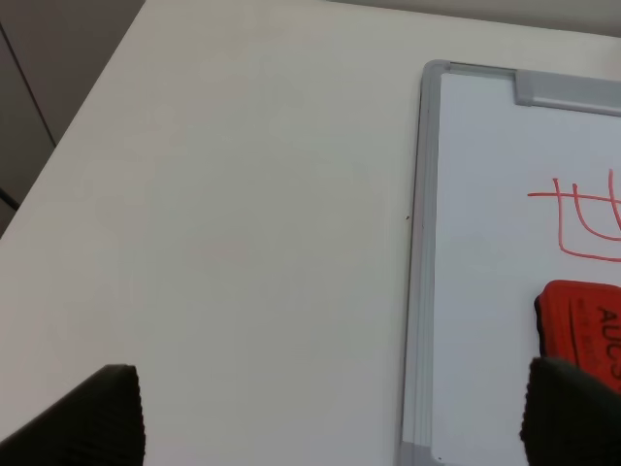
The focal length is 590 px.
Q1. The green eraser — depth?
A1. I don't see any green eraser in this image.

Q2. From this vantage point, how far off is the eraser?
A2. That's 37.5 cm.

